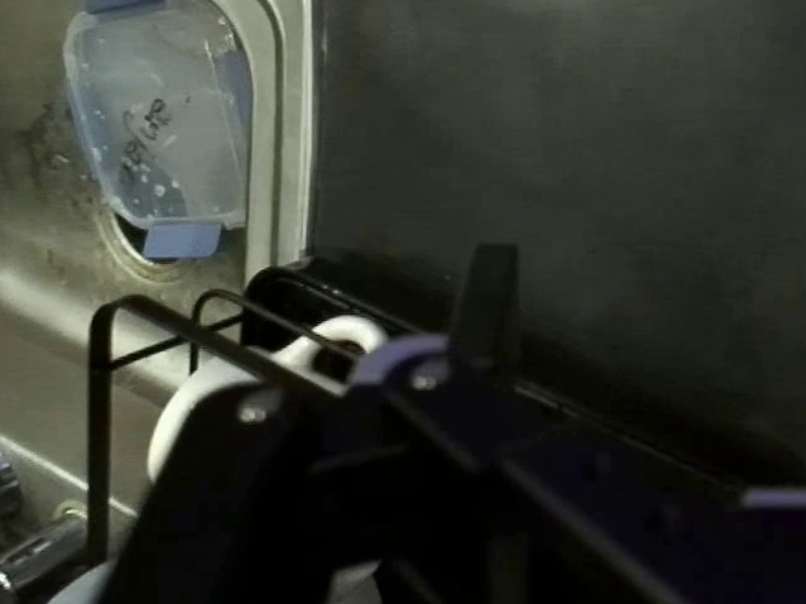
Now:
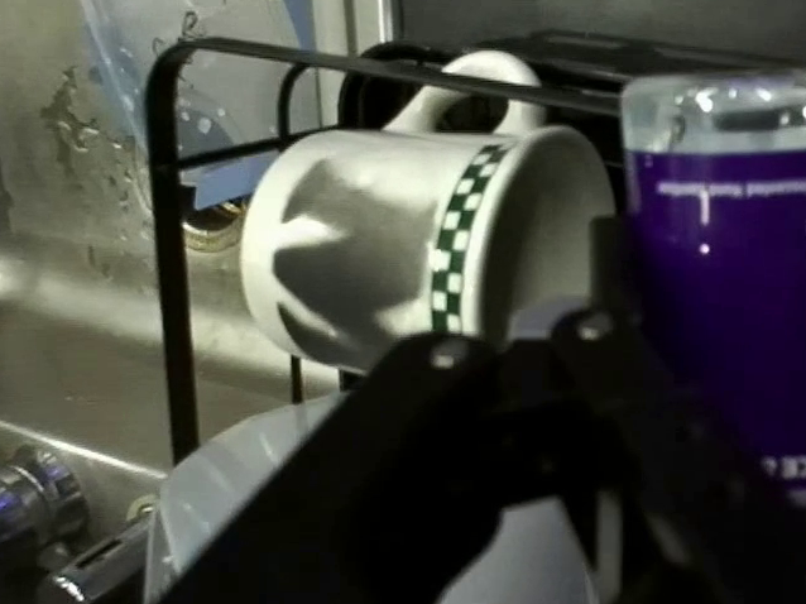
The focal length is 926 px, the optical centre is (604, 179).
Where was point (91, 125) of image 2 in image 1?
[63, 154]
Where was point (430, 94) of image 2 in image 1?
[306, 344]
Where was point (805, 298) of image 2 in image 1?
moved
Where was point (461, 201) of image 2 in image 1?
hidden
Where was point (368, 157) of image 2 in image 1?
hidden
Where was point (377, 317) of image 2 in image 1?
hidden
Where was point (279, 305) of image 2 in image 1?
hidden
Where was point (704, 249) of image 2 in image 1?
moved
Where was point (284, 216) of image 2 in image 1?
hidden
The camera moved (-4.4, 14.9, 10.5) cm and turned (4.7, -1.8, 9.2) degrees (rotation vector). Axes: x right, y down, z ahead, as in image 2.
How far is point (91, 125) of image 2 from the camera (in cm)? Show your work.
In image 1: (63, 154)
Lens distortion: small
Without the rotation = (63, 154) rotated by (-4.7, 1.8, -9.2) degrees = (108, 313)
Shift in y = 313 − 125 = 188 px
Pixels from centre = 313 − 179 = 134 px
Depth = (focal length × move down − pixels from centre × move ahead) / shift = (926 × 14.9 − 134 × 10.5) / 188 = (13797.4 − 1407) / 188 = 12390.4 / 188 = 65.9 cm
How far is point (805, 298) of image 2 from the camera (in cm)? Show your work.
In image 1: it moved, so can't triangulate
Estimated depth ≈ 14.3 cm
